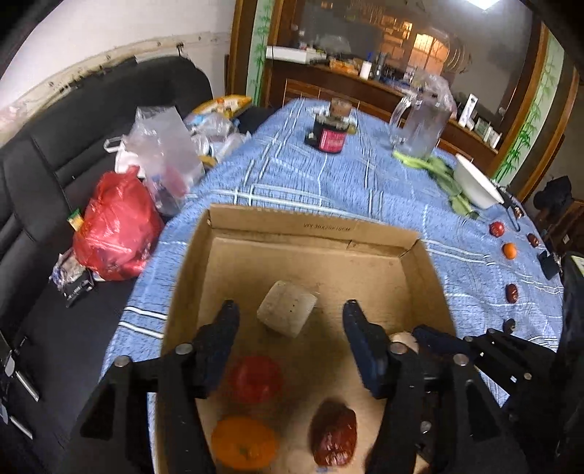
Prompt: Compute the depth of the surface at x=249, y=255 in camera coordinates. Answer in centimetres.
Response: I'd say 18.8 cm.

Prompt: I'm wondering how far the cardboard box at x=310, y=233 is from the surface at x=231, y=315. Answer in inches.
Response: Looks like 4.3 in.

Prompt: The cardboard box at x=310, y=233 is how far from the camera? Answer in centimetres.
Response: Estimated at 19.1 cm.

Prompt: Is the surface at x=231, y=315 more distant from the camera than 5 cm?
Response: yes

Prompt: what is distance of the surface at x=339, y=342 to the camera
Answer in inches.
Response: The depth is 6.1 in.

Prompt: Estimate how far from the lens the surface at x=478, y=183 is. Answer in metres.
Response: 0.308 m or so.

